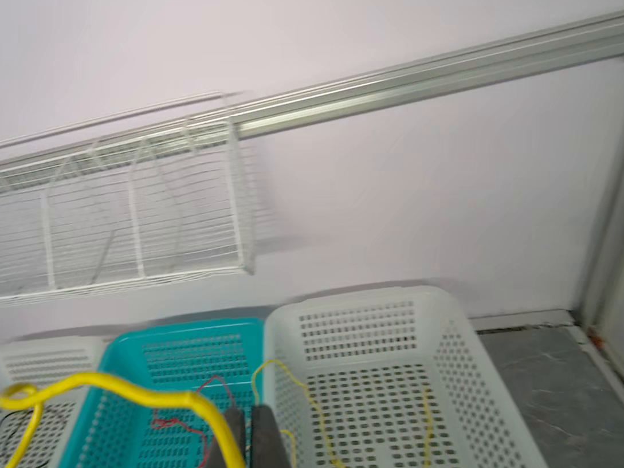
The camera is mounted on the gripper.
Of the pair the spot at pixel (x=282, y=198) and the spot at pixel (x=400, y=70), the one farther out is the spot at pixel (x=282, y=198).
Between the spot at pixel (x=375, y=389) and the spot at pixel (x=30, y=109), the one more in the foreground is the spot at pixel (x=30, y=109).
Of the spot at pixel (x=483, y=19) and the spot at pixel (x=318, y=304), the more remote from the camera is the spot at pixel (x=318, y=304).
Between the spot at pixel (x=483, y=19) and the spot at pixel (x=282, y=198), the distance is 29.3 cm.
distance from the spot at pixel (x=450, y=330) to the spot at pixel (x=318, y=304) is roughly 17.3 cm
The camera depth at the spot at pixel (x=450, y=330) is 55.8 cm.
